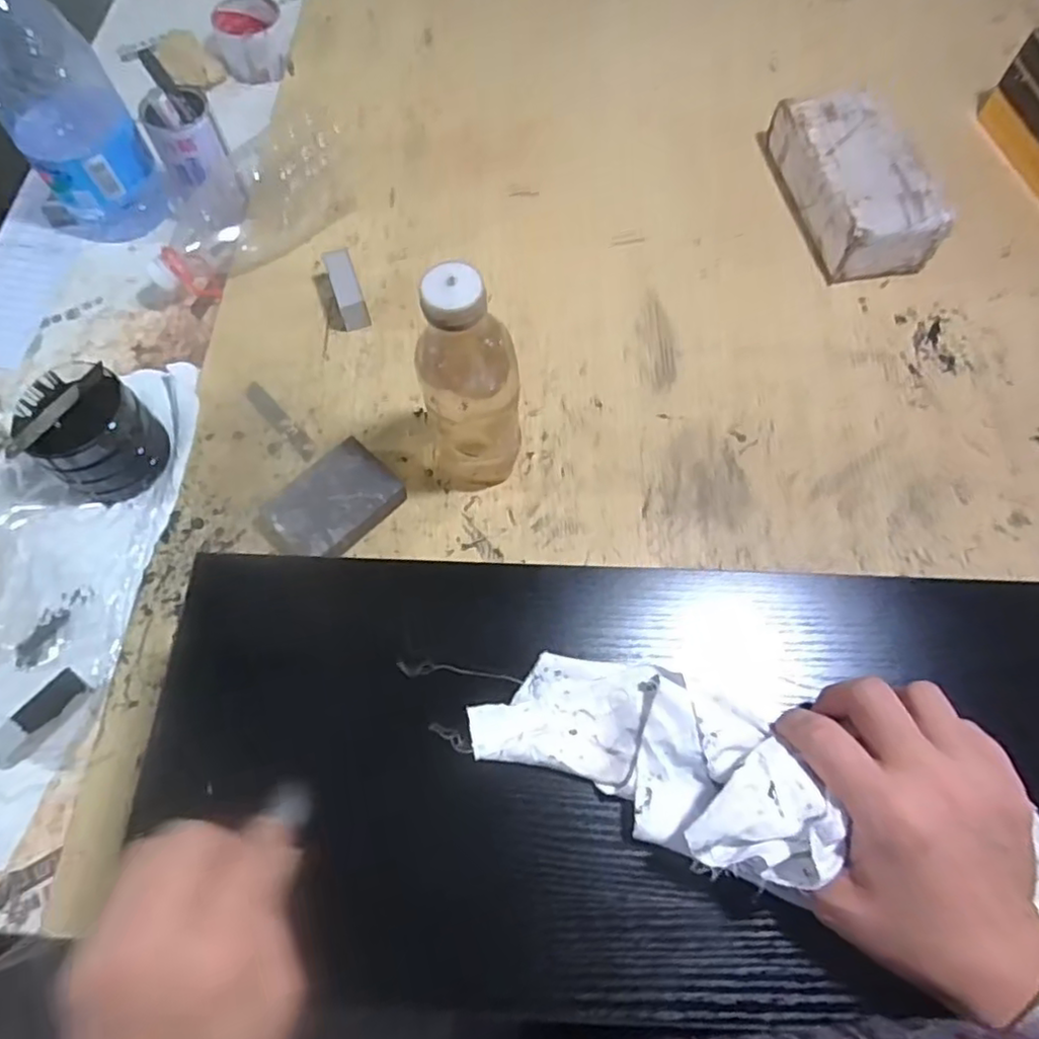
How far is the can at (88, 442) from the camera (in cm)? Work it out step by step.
Edge pixels: (24, 392), (162, 472)
Real size: about 13.3 cm
Size in pixels = sqrt((162 - 24)^2 + (472 - 392)^2) = 160 px
Focal length: about 670 px
Distance = focal length * real size / size in pixels = 670 * 13.3 / 160 = 55.7 cm
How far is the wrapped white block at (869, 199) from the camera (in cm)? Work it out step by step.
Edge pixels: (811, 98), (902, 274)
Real size: about 20.5 cm
Size in pixels = sqrt((902 - 811)^2 + (274 - 98)^2) = 198 px
Distance = focal length * real size / size in pixels = 670 * 20.5 / 198 = 69.4 cm
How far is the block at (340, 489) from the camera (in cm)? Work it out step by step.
Edge pixels: (276, 551), (381, 461)
Real size: about 11.3 cm
Size in pixels = sqrt((381 - 276)^2 + (551 - 461)^2) = 138 px
Distance = focal length * real size / size in pixels = 670 * 11.3 / 138 = 54.9 cm
